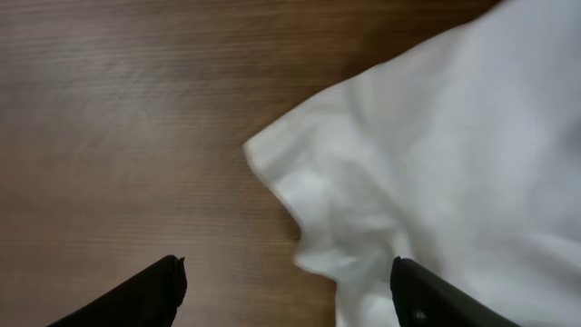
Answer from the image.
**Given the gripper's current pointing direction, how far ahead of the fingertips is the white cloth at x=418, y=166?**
0.038 metres

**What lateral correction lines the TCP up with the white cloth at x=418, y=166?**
Right 0.054 metres

